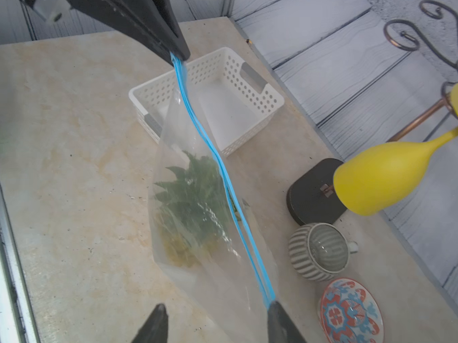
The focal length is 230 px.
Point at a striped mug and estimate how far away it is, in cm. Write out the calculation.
Position in the image: (321, 250)
Edges: (301, 274), (335, 228)
Span in the image = √((335 − 301)² + (274 − 228)²) = 57 px
Physical span ≈ 10.1 cm
Distance = focal length × physical span / span in the image = 230 × 10.1 / 57 = 40.8 cm
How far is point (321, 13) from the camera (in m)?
0.55
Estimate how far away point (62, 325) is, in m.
0.34
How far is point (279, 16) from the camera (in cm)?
63.0
